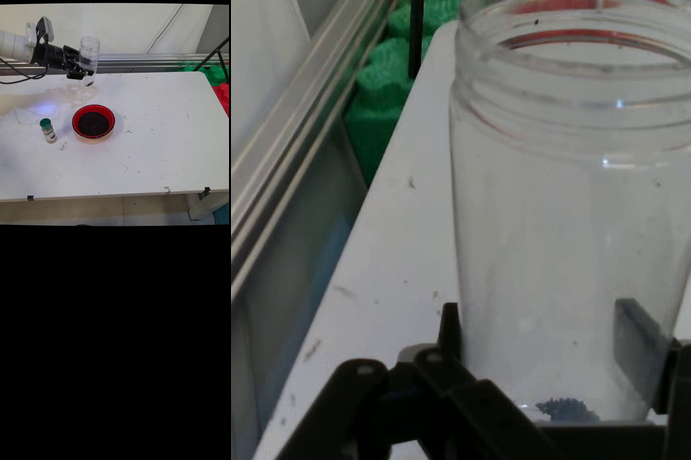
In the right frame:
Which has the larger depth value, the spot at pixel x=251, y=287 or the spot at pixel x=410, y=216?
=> The spot at pixel x=251, y=287.
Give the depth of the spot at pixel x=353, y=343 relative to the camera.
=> 430 mm.
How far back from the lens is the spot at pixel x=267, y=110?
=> 708 mm.
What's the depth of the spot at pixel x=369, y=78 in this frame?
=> 797 mm.
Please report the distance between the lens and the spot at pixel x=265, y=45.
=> 741 mm.
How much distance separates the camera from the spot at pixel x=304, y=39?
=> 826 mm.
